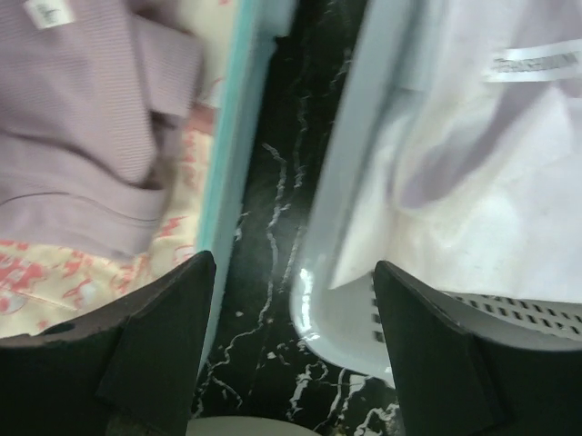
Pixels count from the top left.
Q1. Along the direction of approach, how far does the pink garment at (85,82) lie ahead of the tips in cm? Just the number.
A1. 11.1

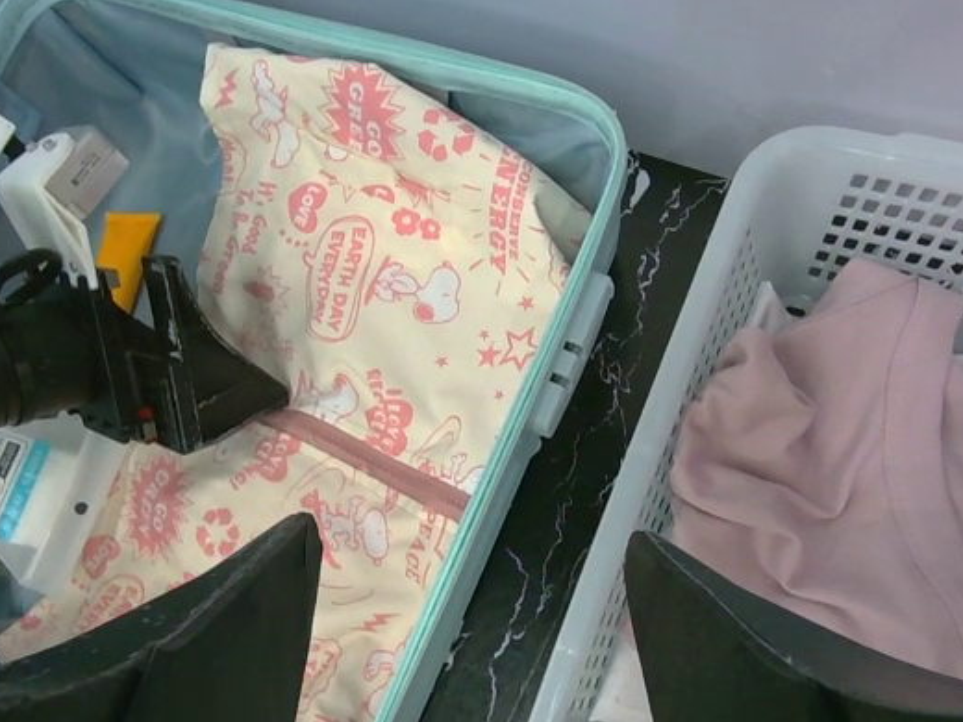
Q2. Along the direction of approach, how far does the pink garment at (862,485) lie ahead of the tips in cm? Just the number.
A2. 12.8

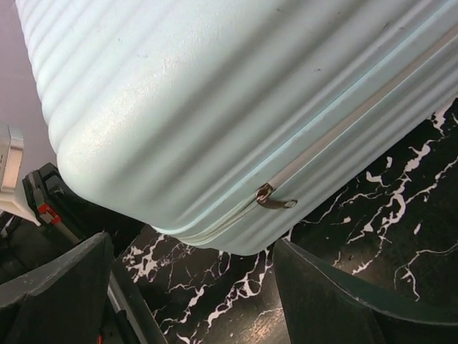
Q3. Along the direction of approach, how far does the luggage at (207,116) lie ahead of the tips in cm? Just the number.
A3. 6.9

